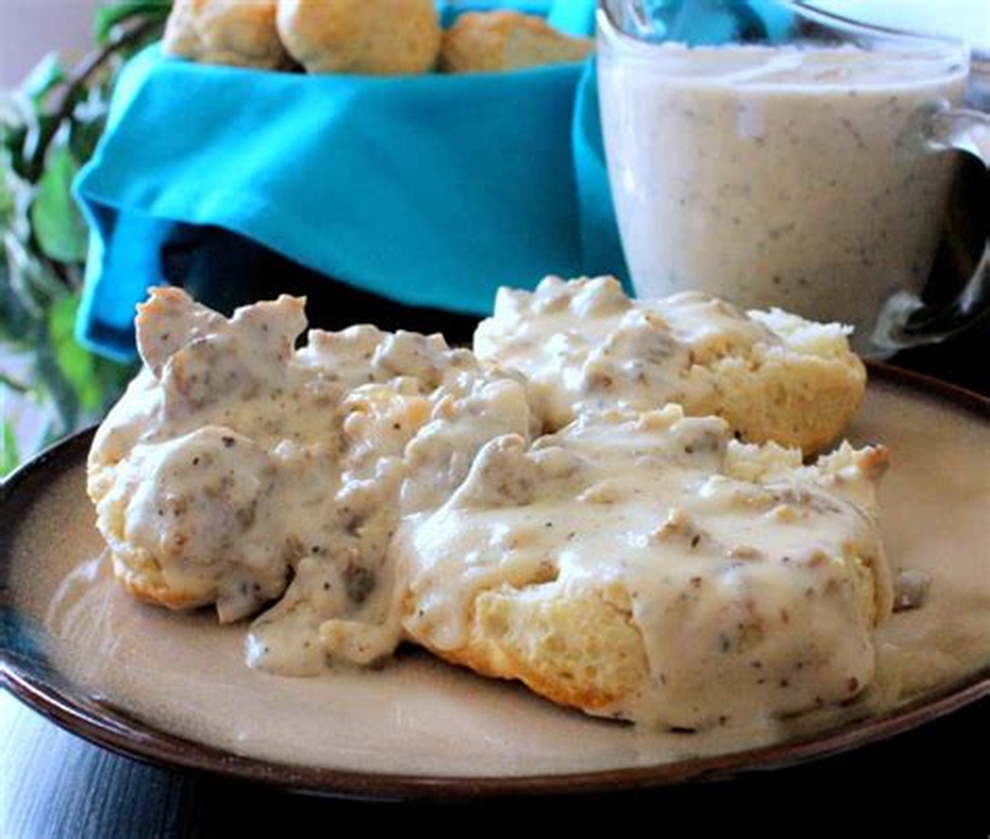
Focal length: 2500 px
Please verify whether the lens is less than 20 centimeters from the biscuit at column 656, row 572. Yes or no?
no
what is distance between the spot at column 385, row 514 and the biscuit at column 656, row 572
About 5 centimeters.
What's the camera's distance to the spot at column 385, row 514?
Close to 42 centimeters.
